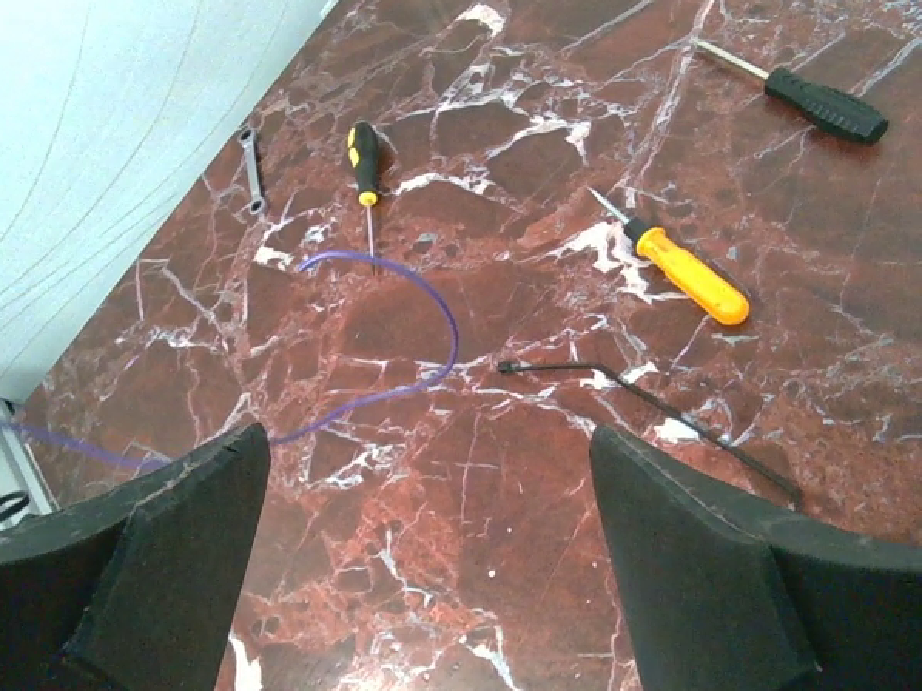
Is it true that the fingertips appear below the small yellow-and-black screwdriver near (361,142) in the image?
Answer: Yes
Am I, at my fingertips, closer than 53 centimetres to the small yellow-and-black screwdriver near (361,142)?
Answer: Yes
